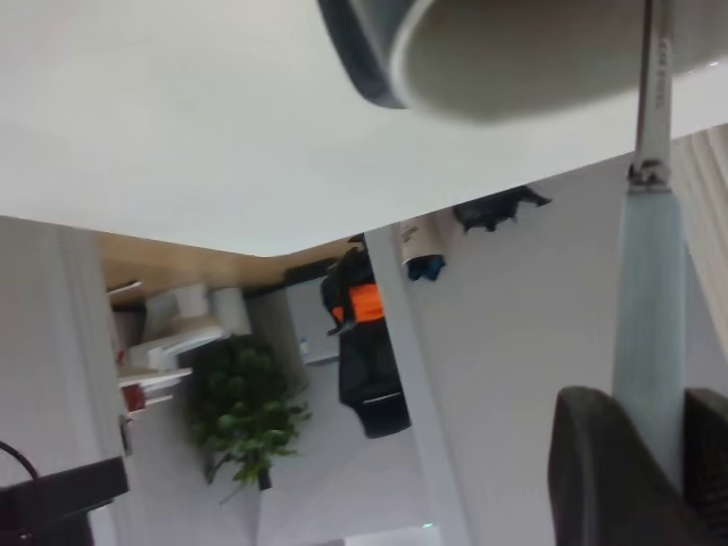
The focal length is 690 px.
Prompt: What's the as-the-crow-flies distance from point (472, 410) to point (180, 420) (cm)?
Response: The straight-line distance between point (472, 410) and point (180, 420) is 490.1 cm.

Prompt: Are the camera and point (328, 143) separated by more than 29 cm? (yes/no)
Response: Yes

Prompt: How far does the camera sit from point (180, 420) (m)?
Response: The distance from the camera to point (180, 420) is 6.110 m.

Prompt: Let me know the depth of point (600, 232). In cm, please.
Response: Point (600, 232) has a depth from the camera of 151.5 cm.

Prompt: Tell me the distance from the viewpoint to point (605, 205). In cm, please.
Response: The distance between the lens and point (605, 205) is 150.2 cm.

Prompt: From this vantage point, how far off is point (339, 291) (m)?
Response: Point (339, 291) has a depth from the camera of 3.748 m.

